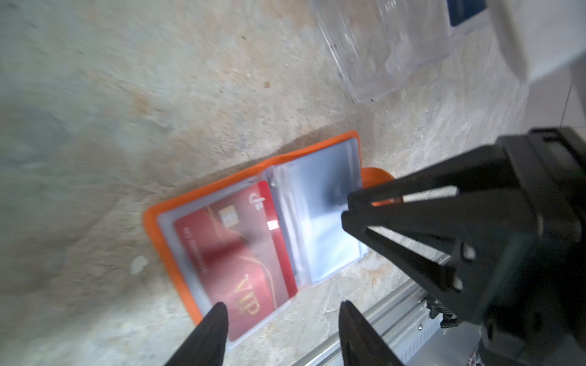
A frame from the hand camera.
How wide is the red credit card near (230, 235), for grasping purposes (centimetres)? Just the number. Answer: 5.3
